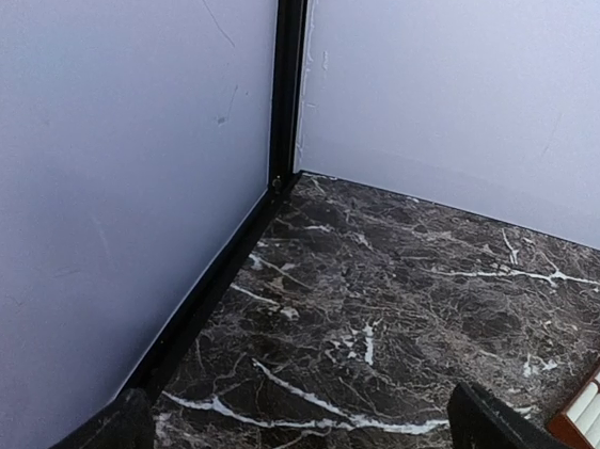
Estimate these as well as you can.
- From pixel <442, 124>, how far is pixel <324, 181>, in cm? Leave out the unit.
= 17.6
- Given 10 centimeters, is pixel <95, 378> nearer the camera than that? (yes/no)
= no
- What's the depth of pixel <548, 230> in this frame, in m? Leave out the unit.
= 0.462
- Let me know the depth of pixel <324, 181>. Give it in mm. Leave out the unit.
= 484
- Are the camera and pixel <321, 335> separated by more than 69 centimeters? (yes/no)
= no
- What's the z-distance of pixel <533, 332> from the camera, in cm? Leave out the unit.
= 29.7
